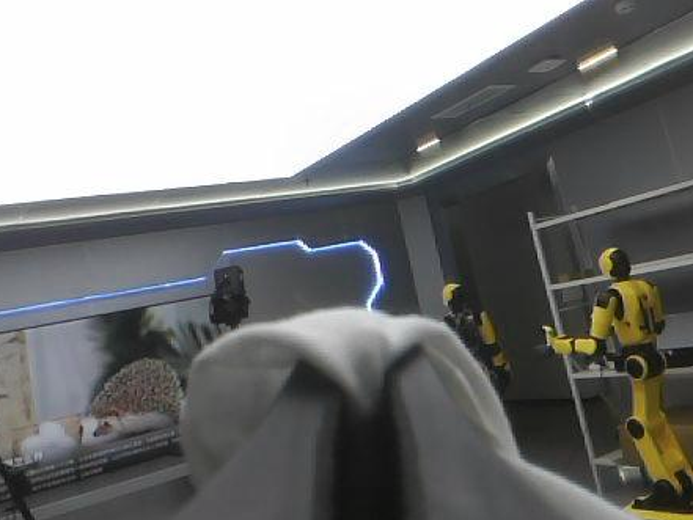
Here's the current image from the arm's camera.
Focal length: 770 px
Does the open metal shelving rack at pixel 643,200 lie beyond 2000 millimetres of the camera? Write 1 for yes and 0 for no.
1
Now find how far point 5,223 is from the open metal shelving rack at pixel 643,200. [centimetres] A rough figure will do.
Roughly 425 centimetres
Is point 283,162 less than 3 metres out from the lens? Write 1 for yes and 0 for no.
0
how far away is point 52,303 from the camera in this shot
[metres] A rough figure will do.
Roughly 5.57 metres
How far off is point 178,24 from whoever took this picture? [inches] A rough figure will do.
Roughly 122 inches
